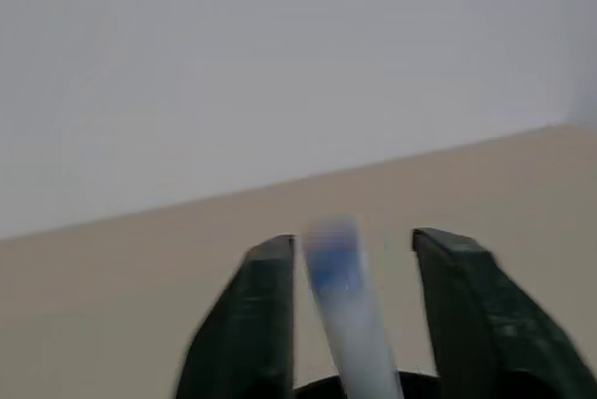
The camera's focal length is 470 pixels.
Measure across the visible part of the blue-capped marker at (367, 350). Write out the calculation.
Real size ≈ 1.5 cm
Edge pixels: (334, 360), (387, 345)
Apparent size = sqrt((387 - 334)^2 + (360 - 345)^2) = 55 px
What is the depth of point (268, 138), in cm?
63.7
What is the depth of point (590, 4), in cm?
85.4
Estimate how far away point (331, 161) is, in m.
0.70
